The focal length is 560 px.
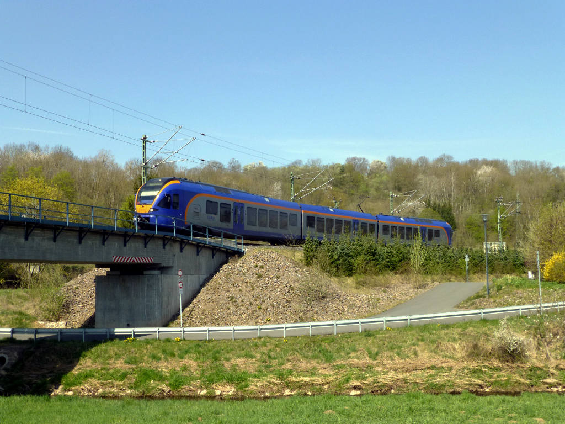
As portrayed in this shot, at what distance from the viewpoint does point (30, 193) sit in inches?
2119

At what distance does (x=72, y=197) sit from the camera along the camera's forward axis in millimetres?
68625

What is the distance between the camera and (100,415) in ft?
55.6

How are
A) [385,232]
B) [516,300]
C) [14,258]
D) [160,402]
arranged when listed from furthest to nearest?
[385,232] > [516,300] > [14,258] > [160,402]

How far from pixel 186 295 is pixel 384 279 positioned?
50.6ft

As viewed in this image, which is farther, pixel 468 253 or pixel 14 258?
pixel 468 253

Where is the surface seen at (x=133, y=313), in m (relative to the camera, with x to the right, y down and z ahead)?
(-8.12, 5.53, 30.36)

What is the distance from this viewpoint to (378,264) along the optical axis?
43.0m

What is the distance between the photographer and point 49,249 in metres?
24.5

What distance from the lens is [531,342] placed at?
21.2 m

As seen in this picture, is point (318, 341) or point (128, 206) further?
point (128, 206)

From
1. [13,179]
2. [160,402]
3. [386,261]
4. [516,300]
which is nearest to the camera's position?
[160,402]

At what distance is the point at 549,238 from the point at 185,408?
1622 inches

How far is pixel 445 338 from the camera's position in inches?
904

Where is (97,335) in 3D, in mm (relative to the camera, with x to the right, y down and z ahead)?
(-8553, 5715, 25766)

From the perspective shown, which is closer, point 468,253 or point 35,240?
point 35,240

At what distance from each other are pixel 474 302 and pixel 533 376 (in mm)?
14292

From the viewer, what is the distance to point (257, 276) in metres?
34.4

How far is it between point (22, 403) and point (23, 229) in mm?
7800

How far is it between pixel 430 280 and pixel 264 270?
51.6 ft

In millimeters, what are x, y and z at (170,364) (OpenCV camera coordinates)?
(-4459, 6066, 22188)

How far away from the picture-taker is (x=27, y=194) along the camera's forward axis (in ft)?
176

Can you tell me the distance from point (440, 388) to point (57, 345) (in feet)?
52.3
